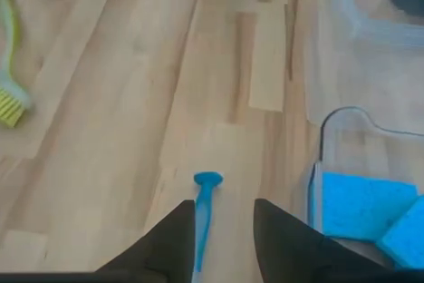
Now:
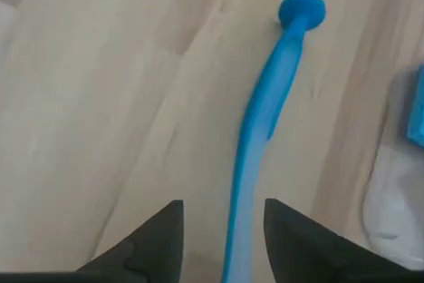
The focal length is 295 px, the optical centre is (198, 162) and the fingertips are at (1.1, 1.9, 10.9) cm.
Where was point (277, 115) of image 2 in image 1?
[202, 251]
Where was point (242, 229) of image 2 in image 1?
out of view
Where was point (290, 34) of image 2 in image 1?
[202, 194]
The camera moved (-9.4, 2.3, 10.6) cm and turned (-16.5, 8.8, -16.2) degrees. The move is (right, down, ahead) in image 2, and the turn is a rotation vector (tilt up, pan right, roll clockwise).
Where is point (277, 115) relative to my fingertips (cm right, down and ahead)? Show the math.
Same point in image 1: (202, 251)
Lens distortion: small
Without the rotation = (202, 251) rotated by (16.5, -8.8, 16.2) degrees = (145, 156)
Shift in x = 145 - 277 = -132 px
Pixels from centre = 145 - 198 = -53 px
Depth = (focal length * move right - pixels from centre * move ahead) / shift = (295 * (-9.4) - (-53) * 10.6) / (-132) = (-2773 - (-561.8)) / (-132) = -2211.2 / (-132) = 16.8 cm
Right of the camera = (x - centre x) * depth / focal length = (277 - 198) * 16.8 / 295 = 4.5 cm
Down from the camera = (y - centre y) * depth / focal length = (115 - 162) * 16.8 / 295 = -2.7 cm
From the fingertips = (right, down, depth) - fingertips = (4.5, -2.7, 16.8) - (1.1, 1.9, 10.9) = (3.4, -4.6, 5.9) cm
Would the fingertips close on that exact spot? no
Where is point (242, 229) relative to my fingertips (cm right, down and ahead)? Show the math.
Same point in image 1: out of view, so can't triangulate
Estimated depth ~ 15.8 cm
Right of the camera = (x - centre x) * depth / focal length = (242 - 198) * 15.8 / 295 = 2.4 cm
Down from the camera = (y - centre y) * depth / focal length = (229 - 162) * 15.8 / 295 = 3.6 cm
From the fingertips = (right, down, depth) - fingertips = (2.4, 3.6, 15.8) - (1.1, 1.9, 10.9) = (1.3, 1.7, 4.9) cm
Would the fingertips close on that exact spot? no
